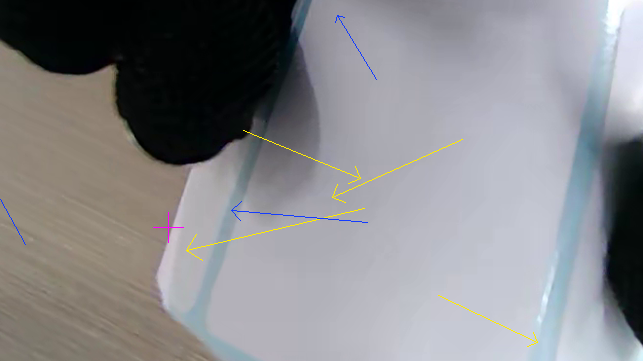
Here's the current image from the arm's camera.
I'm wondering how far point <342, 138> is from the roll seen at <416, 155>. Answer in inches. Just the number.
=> 0.5
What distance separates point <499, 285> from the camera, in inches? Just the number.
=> 3.1
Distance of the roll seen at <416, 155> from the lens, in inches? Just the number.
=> 3.3
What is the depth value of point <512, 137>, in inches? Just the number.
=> 3.1
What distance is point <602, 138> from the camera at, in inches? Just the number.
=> 3.0
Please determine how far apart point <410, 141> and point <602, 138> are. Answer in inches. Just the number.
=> 1.2
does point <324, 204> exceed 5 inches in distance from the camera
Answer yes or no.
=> No
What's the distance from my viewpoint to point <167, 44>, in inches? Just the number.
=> 3.3
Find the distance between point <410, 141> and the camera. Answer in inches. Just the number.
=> 3.3
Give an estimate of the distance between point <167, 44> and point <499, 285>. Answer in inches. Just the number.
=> 2.4
